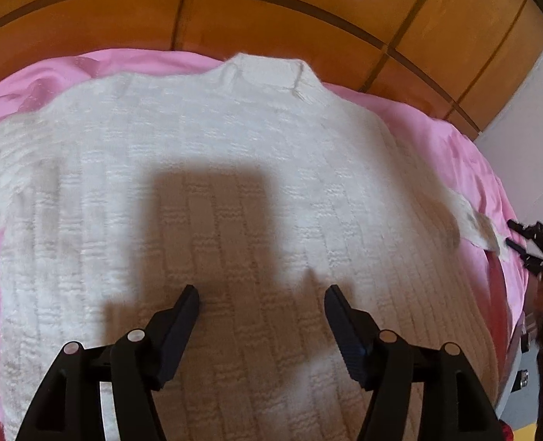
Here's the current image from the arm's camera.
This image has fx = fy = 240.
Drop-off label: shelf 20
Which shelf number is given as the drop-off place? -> Shelf 20
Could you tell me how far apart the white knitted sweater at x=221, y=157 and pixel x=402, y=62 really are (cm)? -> 49.1
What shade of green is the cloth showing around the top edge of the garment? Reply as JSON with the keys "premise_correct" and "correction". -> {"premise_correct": false, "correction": "The cloth around the top edge is pink, not green."}
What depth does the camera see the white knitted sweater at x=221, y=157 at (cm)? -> 17.6
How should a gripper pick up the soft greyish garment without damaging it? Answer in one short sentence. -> Pinch a fold of the fabric gently and lift slowly so it doesn't snag or stretch.
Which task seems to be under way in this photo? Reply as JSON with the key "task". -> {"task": "handling a garment laid out flat, possibly to fold it"}
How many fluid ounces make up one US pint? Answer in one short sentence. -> One US pint is 16 US fluid ounces.
